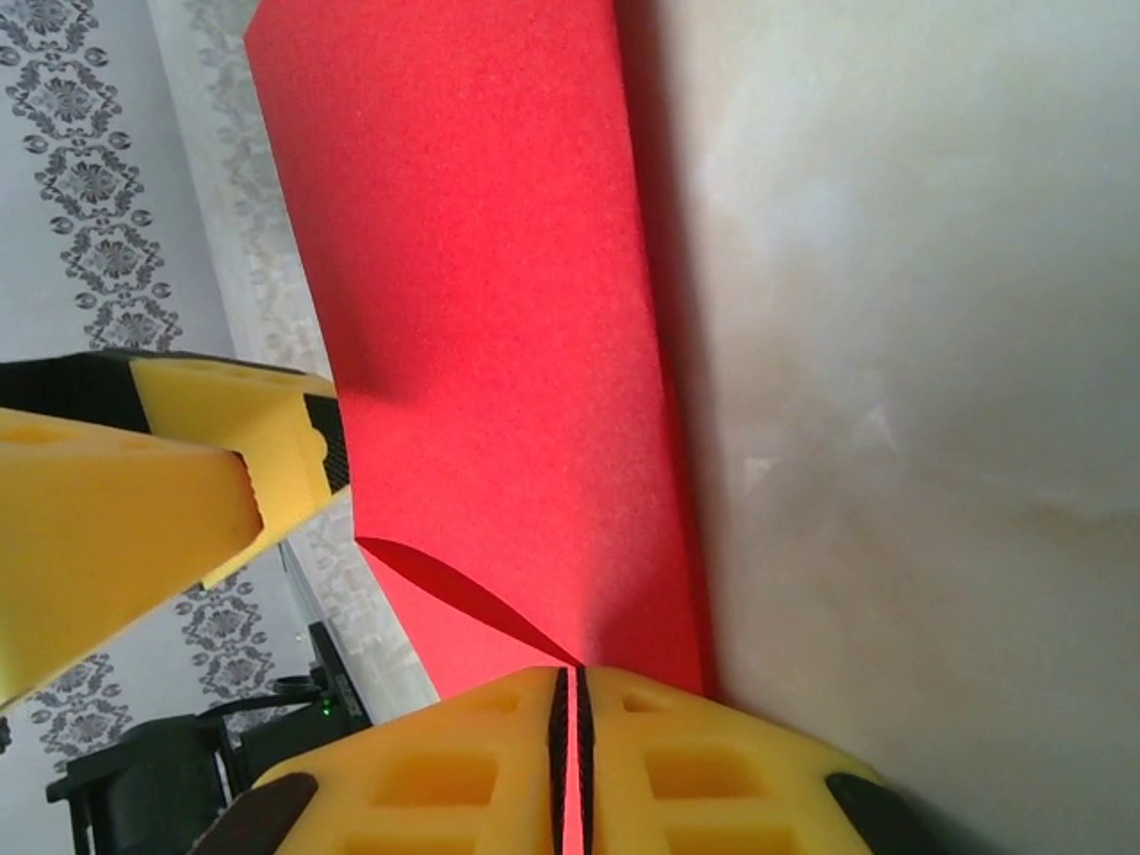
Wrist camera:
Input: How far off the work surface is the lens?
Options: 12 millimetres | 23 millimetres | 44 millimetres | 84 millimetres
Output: 44 millimetres
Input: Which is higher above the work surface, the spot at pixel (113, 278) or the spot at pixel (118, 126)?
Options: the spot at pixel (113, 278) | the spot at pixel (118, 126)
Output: the spot at pixel (113, 278)
